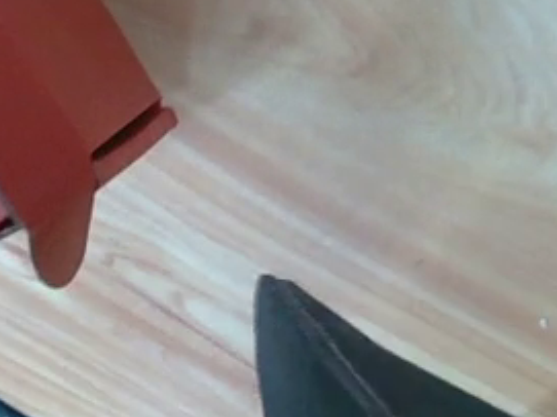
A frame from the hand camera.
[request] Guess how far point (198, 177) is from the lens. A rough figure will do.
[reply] 25 centimetres
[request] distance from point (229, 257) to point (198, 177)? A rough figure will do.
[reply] 3 centimetres
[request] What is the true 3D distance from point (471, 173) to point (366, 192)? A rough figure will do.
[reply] 3 centimetres
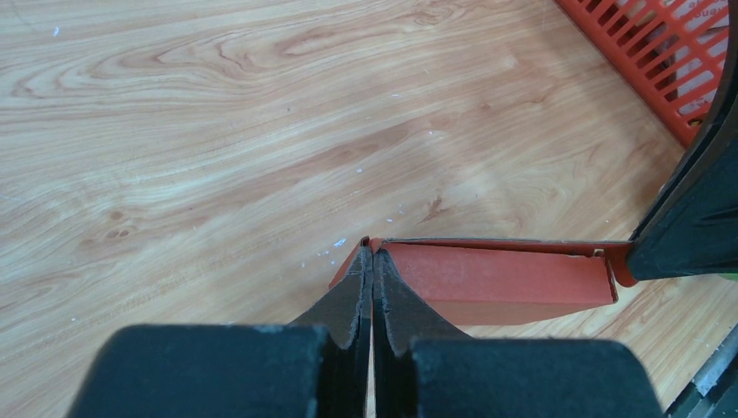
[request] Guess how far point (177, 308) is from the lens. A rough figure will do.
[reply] 20 centimetres
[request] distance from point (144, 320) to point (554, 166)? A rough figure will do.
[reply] 31 centimetres
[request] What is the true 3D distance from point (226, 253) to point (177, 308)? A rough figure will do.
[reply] 4 centimetres
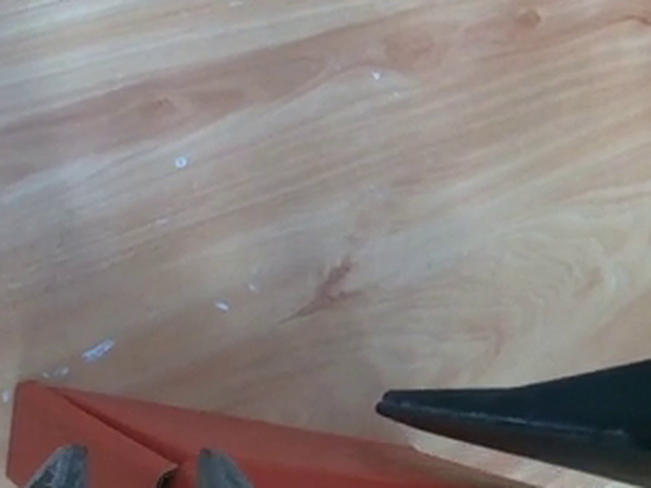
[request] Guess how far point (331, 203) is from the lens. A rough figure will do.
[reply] 27 centimetres
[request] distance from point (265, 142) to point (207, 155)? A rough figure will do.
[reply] 2 centimetres
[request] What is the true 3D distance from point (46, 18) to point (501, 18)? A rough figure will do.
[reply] 15 centimetres
